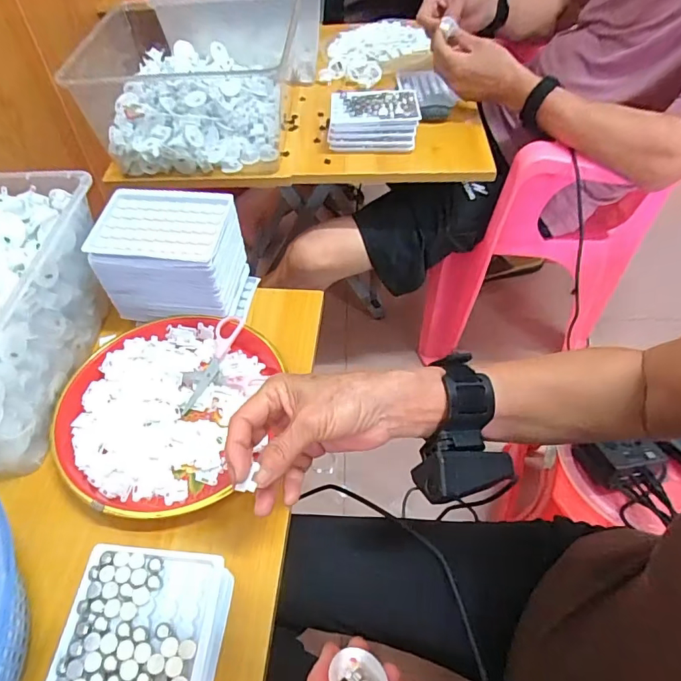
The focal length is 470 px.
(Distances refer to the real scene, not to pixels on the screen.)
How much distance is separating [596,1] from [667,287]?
5.260 feet

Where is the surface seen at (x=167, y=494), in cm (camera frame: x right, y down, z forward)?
(-15.2, 13.5, 38.6)

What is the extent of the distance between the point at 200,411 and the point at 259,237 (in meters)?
0.938

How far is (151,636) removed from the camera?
278mm

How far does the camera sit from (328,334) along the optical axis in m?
1.161

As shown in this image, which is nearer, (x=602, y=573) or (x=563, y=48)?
(x=602, y=573)

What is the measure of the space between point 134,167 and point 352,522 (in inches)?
23.93

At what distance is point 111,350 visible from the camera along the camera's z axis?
0.470 metres

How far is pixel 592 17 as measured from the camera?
2.809 ft

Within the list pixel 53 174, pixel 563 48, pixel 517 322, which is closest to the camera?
pixel 53 174

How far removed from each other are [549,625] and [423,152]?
630mm

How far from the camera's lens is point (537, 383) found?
34.6 cm

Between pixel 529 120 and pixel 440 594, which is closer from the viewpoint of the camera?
pixel 440 594

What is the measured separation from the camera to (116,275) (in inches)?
18.14

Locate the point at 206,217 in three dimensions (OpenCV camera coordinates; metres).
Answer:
(-0.138, -0.123, 0.479)

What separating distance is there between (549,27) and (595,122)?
1.317ft

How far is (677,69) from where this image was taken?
70.6 centimetres

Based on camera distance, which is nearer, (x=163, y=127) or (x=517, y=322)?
(x=163, y=127)

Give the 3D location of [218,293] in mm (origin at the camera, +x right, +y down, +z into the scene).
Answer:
(-125, -45, 468)

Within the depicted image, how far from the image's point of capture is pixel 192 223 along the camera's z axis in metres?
0.473

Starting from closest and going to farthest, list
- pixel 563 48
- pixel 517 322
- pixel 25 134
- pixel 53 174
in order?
pixel 53 174 < pixel 563 48 < pixel 25 134 < pixel 517 322

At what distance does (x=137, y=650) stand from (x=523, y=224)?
32.49 inches

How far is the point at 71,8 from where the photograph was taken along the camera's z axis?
1.264 meters
